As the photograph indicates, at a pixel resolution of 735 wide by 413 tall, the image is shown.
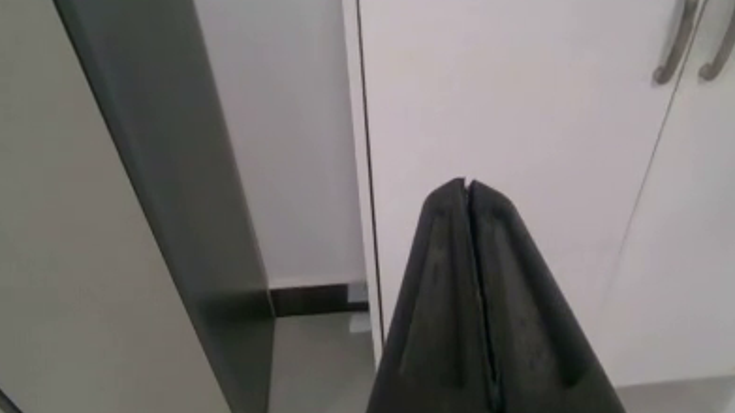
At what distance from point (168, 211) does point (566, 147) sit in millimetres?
398

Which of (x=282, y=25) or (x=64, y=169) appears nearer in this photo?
(x=64, y=169)

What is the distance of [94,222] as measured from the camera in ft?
1.983

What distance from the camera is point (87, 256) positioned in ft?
2.085

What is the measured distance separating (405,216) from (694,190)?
0.993 feet

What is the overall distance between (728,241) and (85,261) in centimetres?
69.9

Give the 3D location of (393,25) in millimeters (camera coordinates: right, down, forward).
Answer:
(21, -138, 474)

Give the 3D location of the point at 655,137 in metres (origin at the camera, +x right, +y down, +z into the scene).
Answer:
(0.270, -0.064, 0.558)

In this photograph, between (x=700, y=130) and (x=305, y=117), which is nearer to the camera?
(x=700, y=130)

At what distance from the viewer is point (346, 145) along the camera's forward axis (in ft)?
3.084

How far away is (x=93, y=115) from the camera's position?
52.2 centimetres

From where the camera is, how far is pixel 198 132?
0.763 m

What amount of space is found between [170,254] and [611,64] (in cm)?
46.0

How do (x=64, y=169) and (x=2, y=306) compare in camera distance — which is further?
(x=2, y=306)

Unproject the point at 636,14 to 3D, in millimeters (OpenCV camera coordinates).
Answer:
(211, -151, 472)

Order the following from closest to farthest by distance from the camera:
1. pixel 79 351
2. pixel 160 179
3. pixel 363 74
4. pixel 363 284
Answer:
pixel 363 74
pixel 160 179
pixel 79 351
pixel 363 284

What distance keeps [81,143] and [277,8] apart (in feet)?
1.137

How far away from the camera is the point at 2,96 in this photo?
506 millimetres

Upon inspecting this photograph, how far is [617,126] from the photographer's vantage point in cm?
54.7

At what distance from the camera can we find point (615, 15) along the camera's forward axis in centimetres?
47.3

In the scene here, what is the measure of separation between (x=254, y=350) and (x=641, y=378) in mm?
604

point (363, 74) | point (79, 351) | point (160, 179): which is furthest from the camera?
point (79, 351)

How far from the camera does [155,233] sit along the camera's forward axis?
62.0cm
